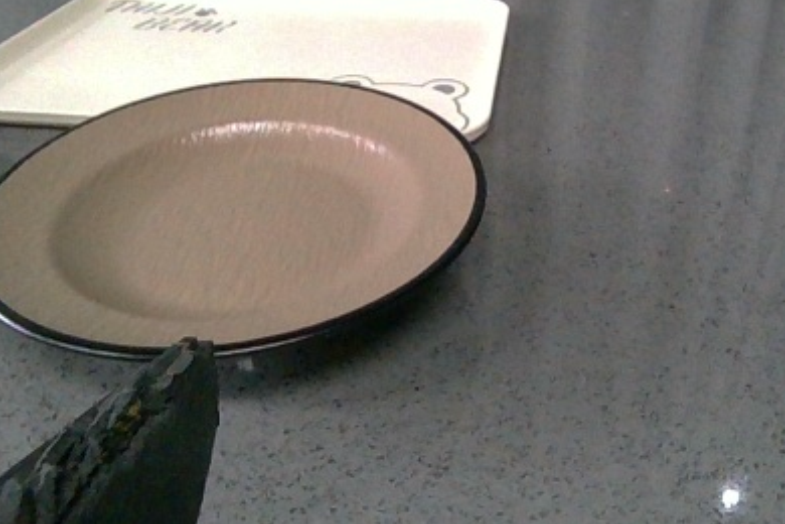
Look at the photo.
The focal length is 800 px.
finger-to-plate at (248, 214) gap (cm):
31.9
